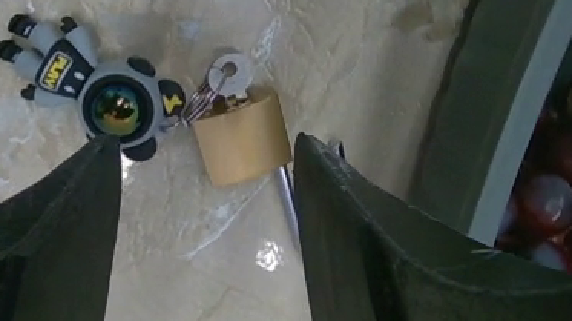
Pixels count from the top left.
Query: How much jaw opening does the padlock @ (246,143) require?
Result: 29 mm.
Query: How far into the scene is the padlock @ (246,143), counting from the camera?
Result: 199 mm.
